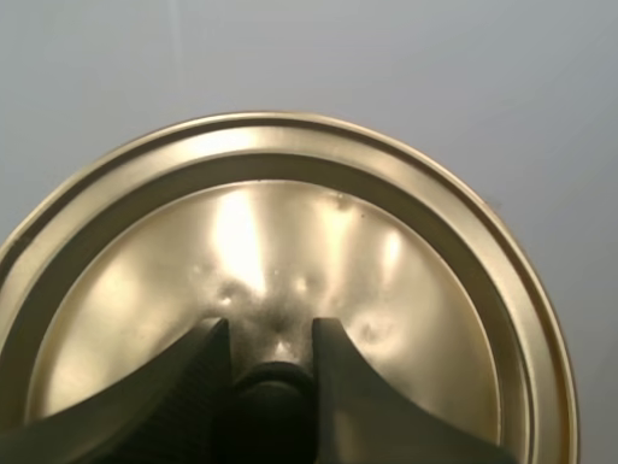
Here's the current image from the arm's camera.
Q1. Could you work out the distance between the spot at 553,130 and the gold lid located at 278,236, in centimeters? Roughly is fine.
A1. 33 cm

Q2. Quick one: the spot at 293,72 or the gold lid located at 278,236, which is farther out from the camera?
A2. the spot at 293,72

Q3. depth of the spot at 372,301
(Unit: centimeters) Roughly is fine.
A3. 14 cm

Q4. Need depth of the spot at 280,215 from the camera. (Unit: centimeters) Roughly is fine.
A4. 14 cm

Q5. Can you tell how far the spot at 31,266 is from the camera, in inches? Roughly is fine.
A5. 5 in

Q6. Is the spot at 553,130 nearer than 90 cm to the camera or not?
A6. yes

